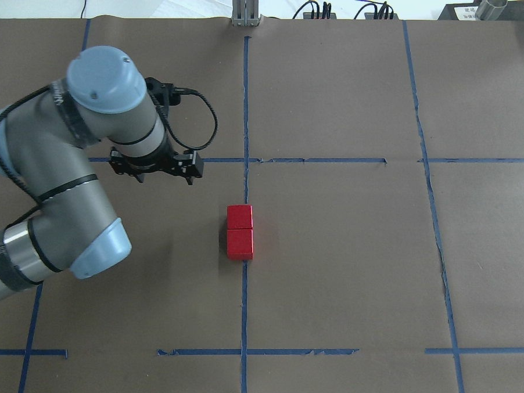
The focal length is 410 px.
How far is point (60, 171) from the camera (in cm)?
46.2
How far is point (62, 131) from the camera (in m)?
0.462
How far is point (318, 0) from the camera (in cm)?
113.9
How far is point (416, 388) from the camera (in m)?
0.736
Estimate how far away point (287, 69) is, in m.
0.986
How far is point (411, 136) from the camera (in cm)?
93.1
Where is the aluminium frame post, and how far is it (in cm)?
(244, 13), 99.2 cm
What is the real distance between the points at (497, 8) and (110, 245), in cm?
115.8
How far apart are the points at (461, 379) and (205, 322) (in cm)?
48.0
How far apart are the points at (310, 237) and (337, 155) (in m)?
0.202
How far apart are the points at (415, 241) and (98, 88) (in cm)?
66.6
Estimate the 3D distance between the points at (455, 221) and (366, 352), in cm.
33.5
